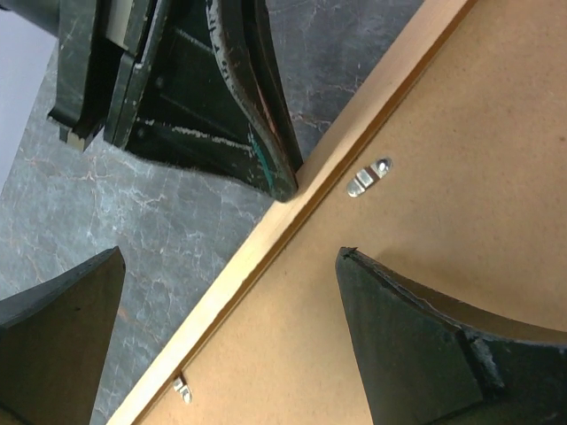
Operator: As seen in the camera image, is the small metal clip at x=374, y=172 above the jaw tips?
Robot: Yes.
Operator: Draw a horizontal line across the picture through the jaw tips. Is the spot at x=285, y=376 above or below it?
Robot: Below.
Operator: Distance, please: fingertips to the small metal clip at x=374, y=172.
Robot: Around 3.0 inches.
